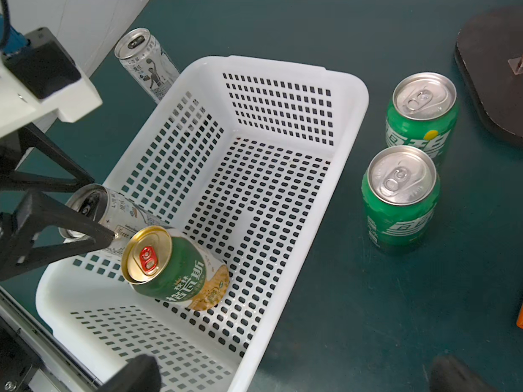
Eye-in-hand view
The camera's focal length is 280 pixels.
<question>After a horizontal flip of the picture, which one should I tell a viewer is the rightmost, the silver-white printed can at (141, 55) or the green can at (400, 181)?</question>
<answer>the silver-white printed can</answer>
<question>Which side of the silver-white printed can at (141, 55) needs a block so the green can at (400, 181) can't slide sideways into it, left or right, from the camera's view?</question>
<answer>right</answer>
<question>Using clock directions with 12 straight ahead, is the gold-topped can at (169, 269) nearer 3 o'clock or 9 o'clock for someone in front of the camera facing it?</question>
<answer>3 o'clock</answer>
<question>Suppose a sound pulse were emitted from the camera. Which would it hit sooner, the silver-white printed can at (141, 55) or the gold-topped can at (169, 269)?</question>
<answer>the gold-topped can</answer>
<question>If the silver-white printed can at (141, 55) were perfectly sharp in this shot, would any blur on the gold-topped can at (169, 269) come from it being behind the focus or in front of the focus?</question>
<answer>in front of the focus</answer>
